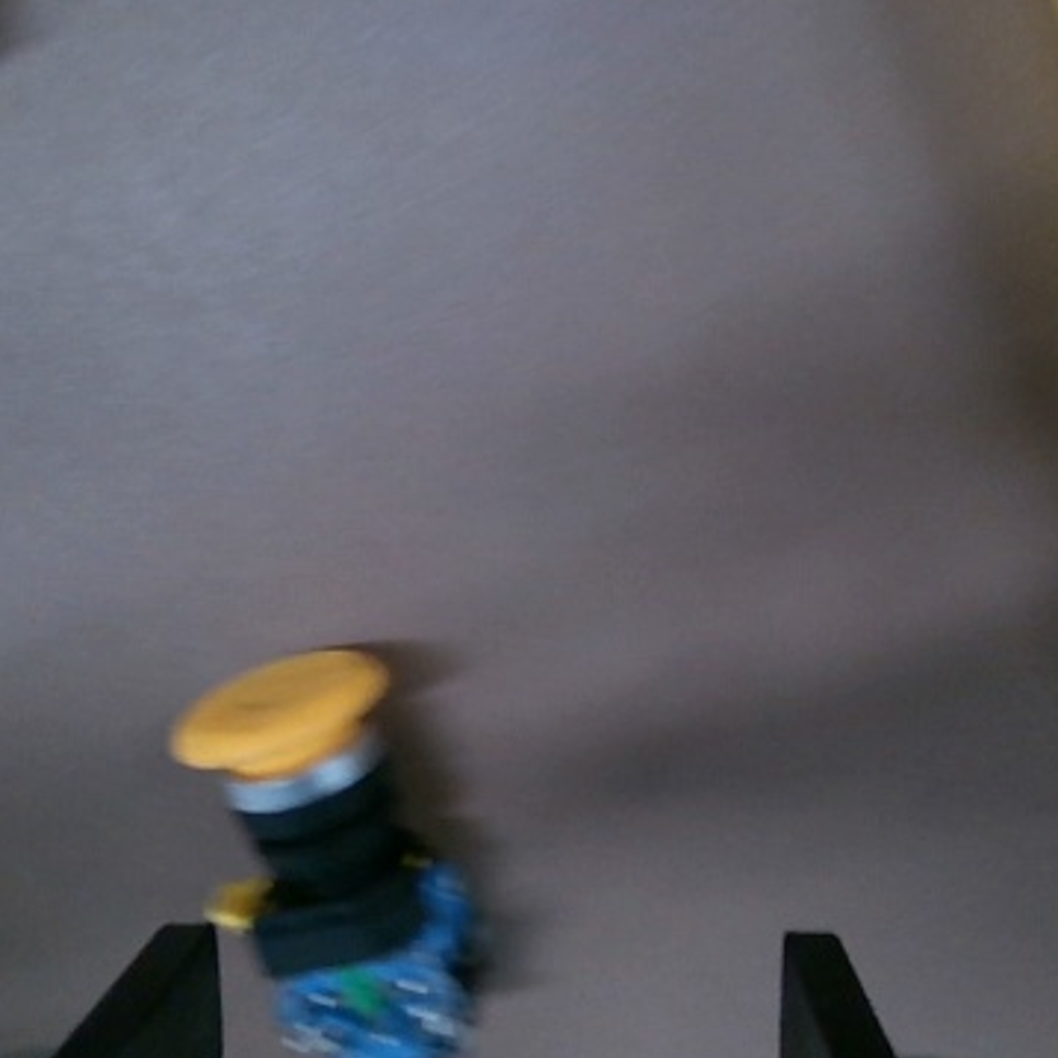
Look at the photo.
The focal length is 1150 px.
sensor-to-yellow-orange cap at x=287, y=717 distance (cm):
20.2
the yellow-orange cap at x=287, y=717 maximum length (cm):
3.9
